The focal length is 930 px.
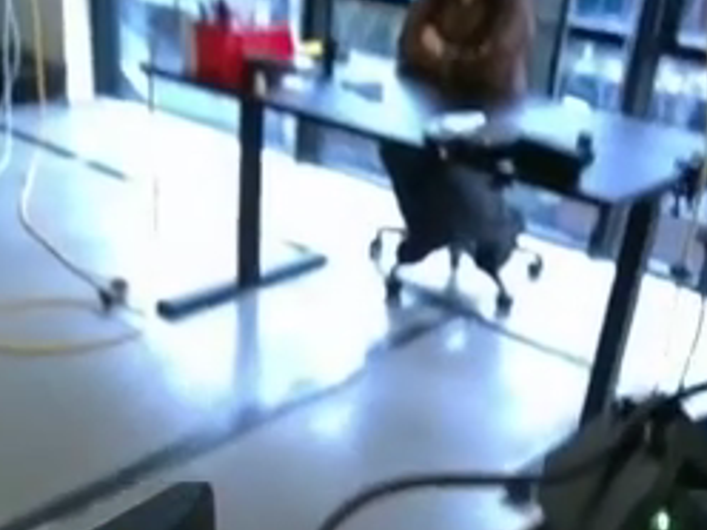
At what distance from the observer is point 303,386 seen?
2.646 metres

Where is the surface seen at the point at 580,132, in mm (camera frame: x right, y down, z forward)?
(536, -309, 2235)

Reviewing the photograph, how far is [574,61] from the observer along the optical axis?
12.246 ft

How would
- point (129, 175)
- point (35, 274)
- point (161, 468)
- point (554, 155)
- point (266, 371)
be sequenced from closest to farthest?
point (554, 155) < point (161, 468) < point (266, 371) < point (35, 274) < point (129, 175)

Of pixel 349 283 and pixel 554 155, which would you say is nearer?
pixel 554 155

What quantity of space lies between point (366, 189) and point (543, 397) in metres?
1.819

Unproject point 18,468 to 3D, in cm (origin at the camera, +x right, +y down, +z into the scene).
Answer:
(-80.1, 48.7, 215.9)

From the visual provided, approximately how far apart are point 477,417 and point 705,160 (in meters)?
0.911

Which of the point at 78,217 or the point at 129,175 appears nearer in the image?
the point at 78,217

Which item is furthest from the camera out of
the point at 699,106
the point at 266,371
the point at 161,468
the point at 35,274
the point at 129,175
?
the point at 129,175

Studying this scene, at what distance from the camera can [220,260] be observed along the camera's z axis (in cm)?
339.6

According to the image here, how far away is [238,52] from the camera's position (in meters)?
2.607

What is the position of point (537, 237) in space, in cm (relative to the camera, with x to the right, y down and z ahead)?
(74.5, -10.2, 379.1)

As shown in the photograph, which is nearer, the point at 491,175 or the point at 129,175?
the point at 491,175

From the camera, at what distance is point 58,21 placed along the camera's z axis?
4983 millimetres

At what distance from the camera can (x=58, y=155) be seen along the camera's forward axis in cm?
434.7

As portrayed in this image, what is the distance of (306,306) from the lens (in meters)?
3.146

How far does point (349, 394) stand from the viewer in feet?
8.643

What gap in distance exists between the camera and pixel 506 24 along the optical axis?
295.0cm

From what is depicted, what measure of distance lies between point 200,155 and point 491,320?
1.902 meters

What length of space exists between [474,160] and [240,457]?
92.5 cm

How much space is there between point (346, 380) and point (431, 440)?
0.371 meters

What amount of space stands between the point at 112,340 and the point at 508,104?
135.1 centimetres
